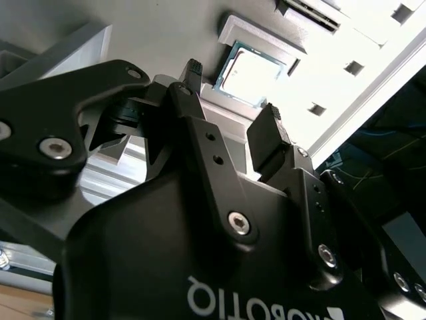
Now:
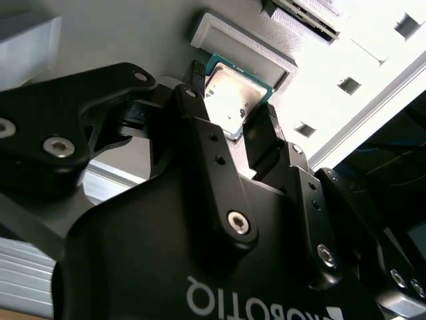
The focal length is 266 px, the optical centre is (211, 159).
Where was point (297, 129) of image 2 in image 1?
[309, 110]
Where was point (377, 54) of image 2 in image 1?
[376, 39]
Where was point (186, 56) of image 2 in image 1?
[213, 50]
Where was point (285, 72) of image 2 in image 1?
[296, 59]
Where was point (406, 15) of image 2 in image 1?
[401, 4]
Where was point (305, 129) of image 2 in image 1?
[316, 108]
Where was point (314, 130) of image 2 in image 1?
[324, 109]
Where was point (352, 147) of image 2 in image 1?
[359, 123]
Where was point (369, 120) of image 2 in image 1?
[373, 97]
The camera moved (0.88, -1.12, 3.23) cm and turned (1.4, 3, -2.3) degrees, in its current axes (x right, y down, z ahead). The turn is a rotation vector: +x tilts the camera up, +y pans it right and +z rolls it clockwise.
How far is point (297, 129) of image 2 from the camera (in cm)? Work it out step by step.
Same point in image 1: (309, 110)
Lens distortion: small
With the camera's turn undone = (309, 110) rotated by (-1.4, -3, 2.3) degrees = (295, 121)
Parallax in y = 121 - 129 = -8 px, too small to triangulate
Depth ≈ 18.9 cm
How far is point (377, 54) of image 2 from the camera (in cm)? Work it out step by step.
Same point in image 1: (376, 39)
Lens distortion: small
With the camera's turn undone = (376, 39) rotated by (-1.4, -3, 2.3) degrees = (360, 56)
Parallax in x = 360 - 377 = -17 px
Pixels from centre = 360 - 211 = 149 px
Depth = (focal length × move right - pixels from centre × move ahead) / parallax = (266 × 0.88 - 149 × 3.23) / (-17) = (234.08 - 481.27) / (-17) = -247.19 / (-17) = 14.5 cm
